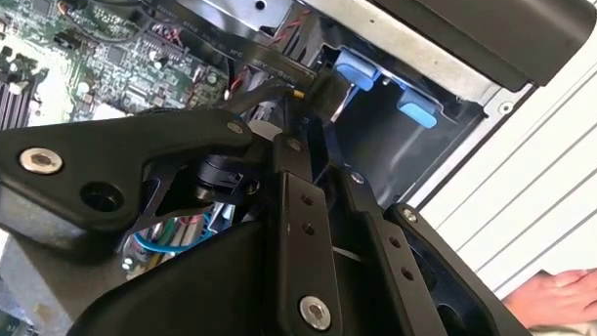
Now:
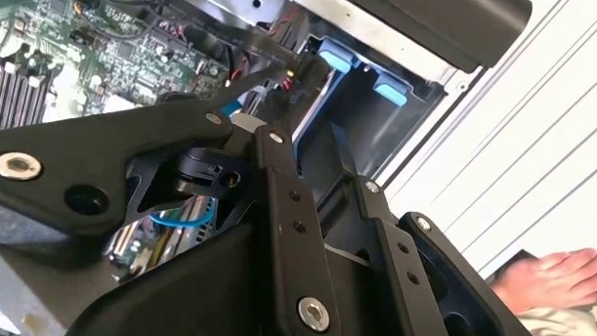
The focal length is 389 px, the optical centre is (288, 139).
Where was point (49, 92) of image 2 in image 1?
[32, 99]
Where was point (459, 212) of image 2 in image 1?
[475, 230]
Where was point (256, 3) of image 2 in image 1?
[259, 5]
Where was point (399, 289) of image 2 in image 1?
on the gripper
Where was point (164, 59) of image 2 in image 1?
[158, 65]
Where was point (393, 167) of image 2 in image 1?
[419, 198]
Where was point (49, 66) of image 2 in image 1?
[33, 72]
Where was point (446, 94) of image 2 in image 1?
[485, 116]
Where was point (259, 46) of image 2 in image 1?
[263, 59]
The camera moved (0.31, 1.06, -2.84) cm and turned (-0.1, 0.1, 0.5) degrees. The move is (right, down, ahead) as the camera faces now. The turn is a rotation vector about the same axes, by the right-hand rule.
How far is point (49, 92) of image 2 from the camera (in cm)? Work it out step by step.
In image 1: (32, 99)
Lens distortion: small
Corrected for the turn = (32, 99) rotated by (0.1, -0.1, -0.5) degrees = (31, 101)
Disparity in x = 31 - 49 = -18 px
Pixels from centre = 31 - 288 = -257 px
Depth = (focal length · move right - pixels from centre · move ahead) / disparity = (389 · 0.31 - (-257) · (-2.84)) / (-18) = (120.59 - 729.88) / (-18) = -609.29 / (-18) = 33.8 cm
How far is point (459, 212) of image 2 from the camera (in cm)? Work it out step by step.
In image 1: (475, 230)
Lens distortion: small
Corrected for the turn = (475, 230) rotated by (0.1, -0.1, -0.5) degrees = (475, 228)
Disparity in x = 475 - 459 = 16 px
Pixels from centre = 475 - 288 = 187 px
Depth = (focal length · move right - pixels from centre · move ahead) / disparity = (389 · 0.31 - 187 · (-2.84)) / 16 = (120.59 - (-531.08)) / 16 = 651.67 / 16 = 40.7 cm
